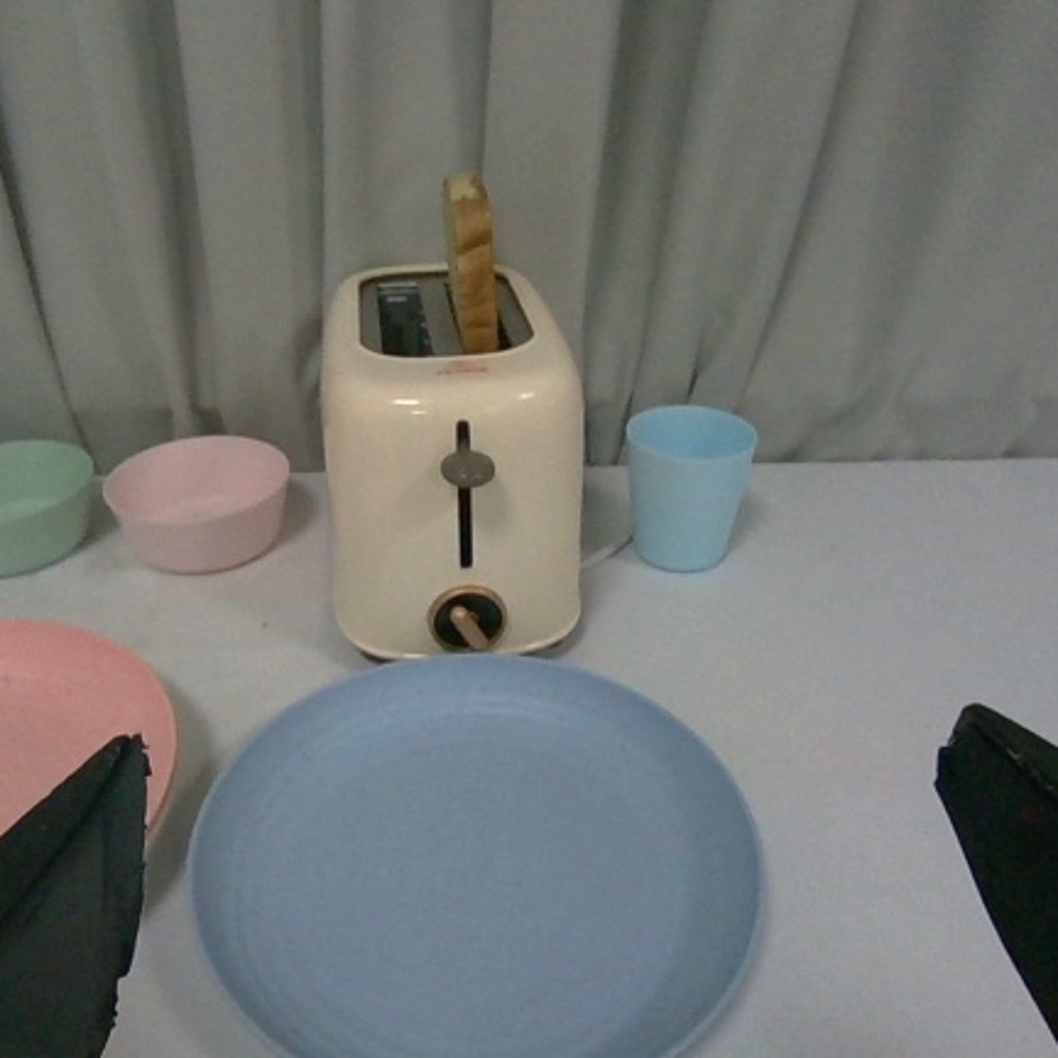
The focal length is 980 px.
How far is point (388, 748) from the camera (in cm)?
45.5
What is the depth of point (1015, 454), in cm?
69.8
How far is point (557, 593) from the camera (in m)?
0.50
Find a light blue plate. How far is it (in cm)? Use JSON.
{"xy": [476, 868], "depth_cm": 39.7}
